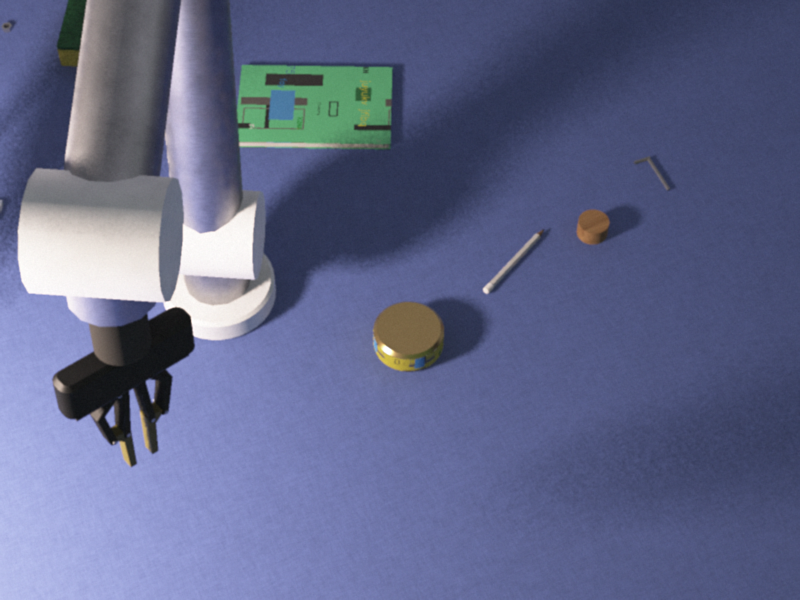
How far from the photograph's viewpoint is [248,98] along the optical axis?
2.145 metres

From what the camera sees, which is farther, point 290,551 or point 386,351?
point 386,351

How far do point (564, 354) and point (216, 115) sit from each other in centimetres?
52.3

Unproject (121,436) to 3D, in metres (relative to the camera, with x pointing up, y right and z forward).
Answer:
(-0.129, -0.264, 1.495)

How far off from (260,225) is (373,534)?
0.388 metres

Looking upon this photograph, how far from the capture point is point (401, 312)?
1905mm

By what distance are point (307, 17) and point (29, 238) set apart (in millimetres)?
1059

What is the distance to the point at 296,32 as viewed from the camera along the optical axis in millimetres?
2236

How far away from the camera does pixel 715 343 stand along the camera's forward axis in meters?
1.923

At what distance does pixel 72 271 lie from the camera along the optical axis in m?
1.278

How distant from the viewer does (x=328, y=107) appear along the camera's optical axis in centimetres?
213.6

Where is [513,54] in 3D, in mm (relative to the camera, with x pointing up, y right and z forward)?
(344, 159, 2212)

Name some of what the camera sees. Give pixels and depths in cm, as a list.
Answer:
- can (408, 336): 188.5 cm
- cylinder (592, 227): 200.0 cm

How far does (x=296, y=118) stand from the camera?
2124 millimetres

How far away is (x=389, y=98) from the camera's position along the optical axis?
214.6 cm

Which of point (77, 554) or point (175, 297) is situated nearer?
point (77, 554)

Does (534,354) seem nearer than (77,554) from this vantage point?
No

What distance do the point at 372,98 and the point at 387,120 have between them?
0.045 m
